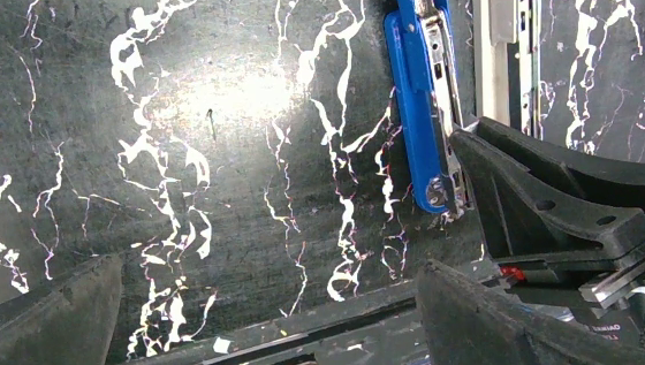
Given pixel (219, 266) and pixel (21, 207), return the one farther from the camera. Answer: Pixel (219, 266).
How far is pixel (453, 358) from me, looking through this camera? Answer in centimeters. No need to be exact. Answer: Around 12 cm.
Of pixel (133, 71) and pixel (622, 250), which one is farther from the camera? Answer: Pixel (133, 71).
For the log: distance between pixel (219, 266) and pixel (612, 29)? Answer in centimeters. No need to be exact. Answer: Around 34 cm.
